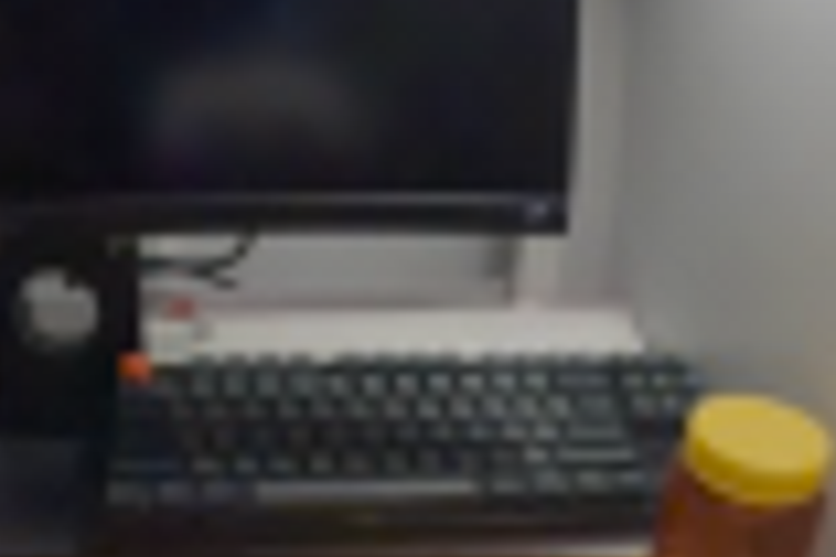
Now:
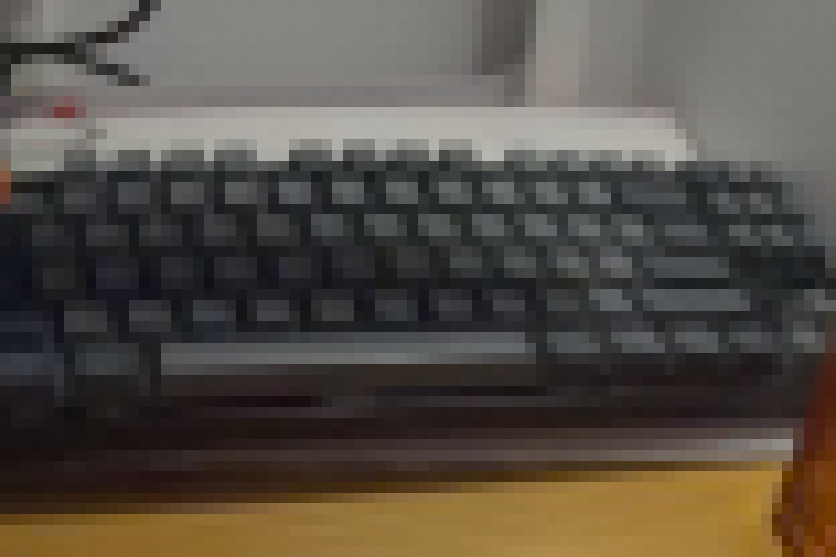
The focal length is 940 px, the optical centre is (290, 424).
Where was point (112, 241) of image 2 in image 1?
[222, 415]
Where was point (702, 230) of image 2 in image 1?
[610, 404]
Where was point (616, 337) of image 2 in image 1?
[536, 480]
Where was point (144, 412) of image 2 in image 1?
[242, 522]
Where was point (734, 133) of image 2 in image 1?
[666, 322]
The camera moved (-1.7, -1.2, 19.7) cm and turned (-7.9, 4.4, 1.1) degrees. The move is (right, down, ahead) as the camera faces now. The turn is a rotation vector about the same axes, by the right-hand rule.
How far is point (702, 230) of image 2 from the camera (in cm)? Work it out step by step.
In image 1: (610, 404)
Lens distortion: too large to triangulate
Estimated depth: about 35.2 cm
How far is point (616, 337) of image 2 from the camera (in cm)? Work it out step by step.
In image 1: (536, 480)
Lens distortion: too large to triangulate
Estimated depth: about 30.3 cm
